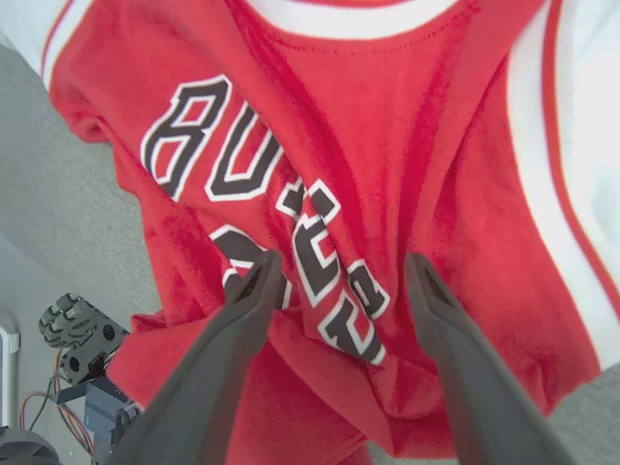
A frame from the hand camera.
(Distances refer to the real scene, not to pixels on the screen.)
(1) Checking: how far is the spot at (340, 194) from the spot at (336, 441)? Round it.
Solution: 0.09 m
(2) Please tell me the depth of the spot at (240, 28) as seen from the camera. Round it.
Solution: 0.12 m
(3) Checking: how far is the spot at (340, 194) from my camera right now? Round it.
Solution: 0.12 m
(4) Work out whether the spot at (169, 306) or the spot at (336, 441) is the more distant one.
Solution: the spot at (169, 306)
